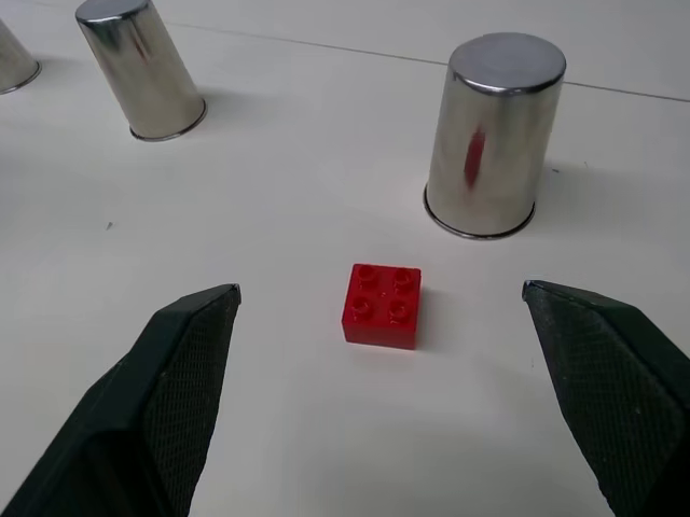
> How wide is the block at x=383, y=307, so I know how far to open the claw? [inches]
1.2 in.
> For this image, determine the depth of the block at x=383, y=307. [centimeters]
17.4 cm.
